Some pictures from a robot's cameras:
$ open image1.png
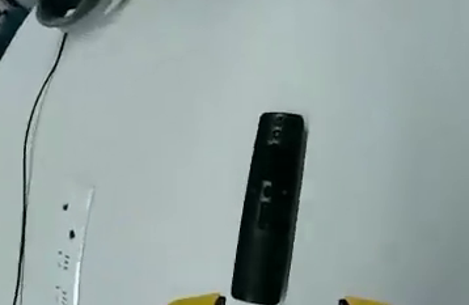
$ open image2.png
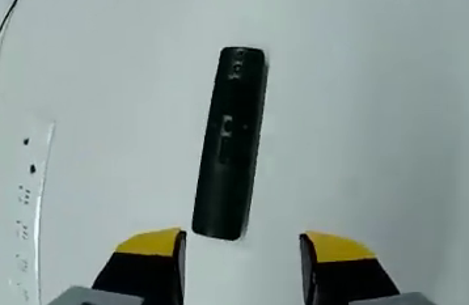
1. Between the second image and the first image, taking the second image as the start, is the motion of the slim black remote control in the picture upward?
No
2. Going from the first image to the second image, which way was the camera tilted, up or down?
Down
